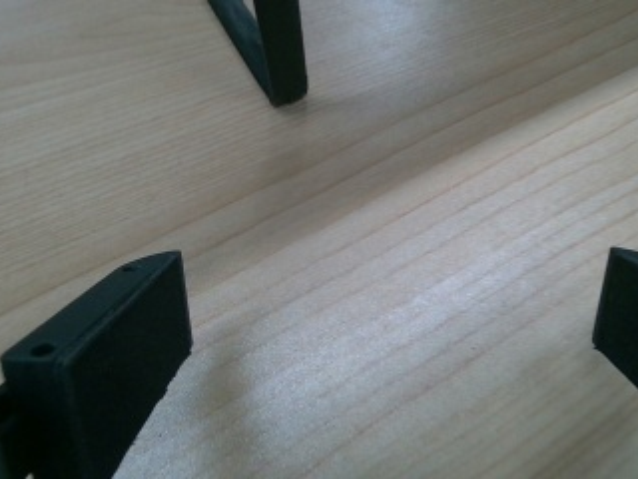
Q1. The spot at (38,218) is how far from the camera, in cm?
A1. 17.9 centimeters

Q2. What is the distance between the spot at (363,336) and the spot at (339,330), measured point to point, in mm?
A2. 8 millimeters

